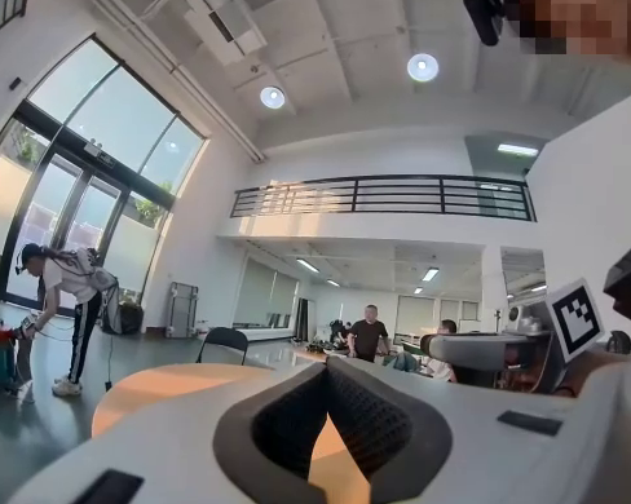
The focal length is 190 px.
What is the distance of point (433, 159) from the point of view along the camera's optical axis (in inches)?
122.73

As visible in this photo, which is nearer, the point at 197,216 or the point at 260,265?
the point at 197,216

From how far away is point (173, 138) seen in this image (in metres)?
3.32

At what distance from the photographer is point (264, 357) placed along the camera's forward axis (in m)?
4.18

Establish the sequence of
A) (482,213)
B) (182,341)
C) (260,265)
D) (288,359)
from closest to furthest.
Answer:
1. (482,213)
2. (182,341)
3. (288,359)
4. (260,265)

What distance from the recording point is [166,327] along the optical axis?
3.13 meters

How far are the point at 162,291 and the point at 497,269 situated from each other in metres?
5.46

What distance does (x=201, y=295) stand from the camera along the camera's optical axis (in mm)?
3897

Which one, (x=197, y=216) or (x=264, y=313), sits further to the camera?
(x=264, y=313)

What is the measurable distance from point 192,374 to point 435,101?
5.52m

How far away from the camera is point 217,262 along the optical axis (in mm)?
4306

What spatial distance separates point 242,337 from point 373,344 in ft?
5.80

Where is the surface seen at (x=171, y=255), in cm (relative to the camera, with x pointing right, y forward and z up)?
(-277.8, 332.9, -2.5)

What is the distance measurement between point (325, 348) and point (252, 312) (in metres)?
3.35

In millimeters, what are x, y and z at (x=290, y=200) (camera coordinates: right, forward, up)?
(-526, 4035, 1068)

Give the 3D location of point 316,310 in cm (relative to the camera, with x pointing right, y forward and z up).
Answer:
(1.7, 761.2, -235.7)

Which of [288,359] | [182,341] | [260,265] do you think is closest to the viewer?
[182,341]

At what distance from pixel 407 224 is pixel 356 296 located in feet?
16.16

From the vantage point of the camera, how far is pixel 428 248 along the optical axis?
10.769 ft

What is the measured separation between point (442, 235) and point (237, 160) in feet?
15.66

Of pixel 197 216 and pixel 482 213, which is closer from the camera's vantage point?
pixel 482 213

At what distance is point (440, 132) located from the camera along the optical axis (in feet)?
10.45

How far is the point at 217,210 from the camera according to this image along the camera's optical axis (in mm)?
4239
